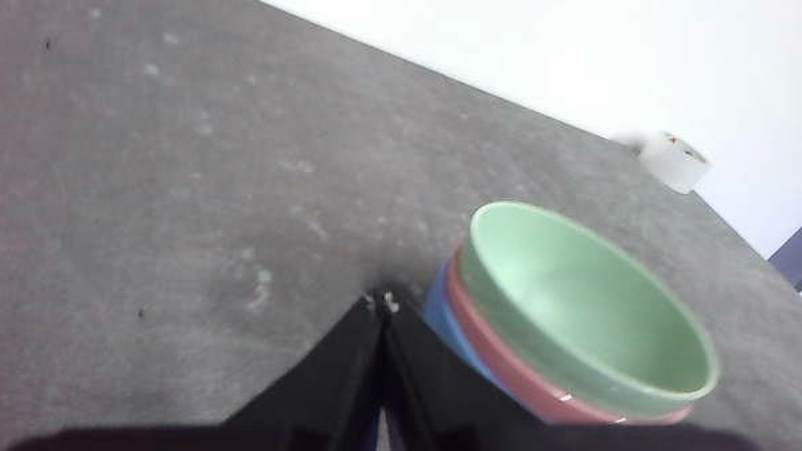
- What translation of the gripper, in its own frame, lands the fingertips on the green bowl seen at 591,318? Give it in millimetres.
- The fingertips will meet the green bowl seen at 591,318 after a gripper-frame move of 138 mm right, 153 mm down and 233 mm forward.
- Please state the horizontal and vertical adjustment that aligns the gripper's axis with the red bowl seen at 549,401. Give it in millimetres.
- To point right at the red bowl seen at 549,401, I need to shift 75 mm right and 116 mm down.
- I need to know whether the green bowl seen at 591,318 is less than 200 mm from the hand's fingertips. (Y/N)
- N
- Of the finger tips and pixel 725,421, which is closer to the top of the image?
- The finger tips are closer to the top edge than pixel 725,421.
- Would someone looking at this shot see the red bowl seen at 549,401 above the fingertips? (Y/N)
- N.
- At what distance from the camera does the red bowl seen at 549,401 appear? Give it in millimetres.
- The distance from the camera to the red bowl seen at 549,401 comes out to 274 mm.
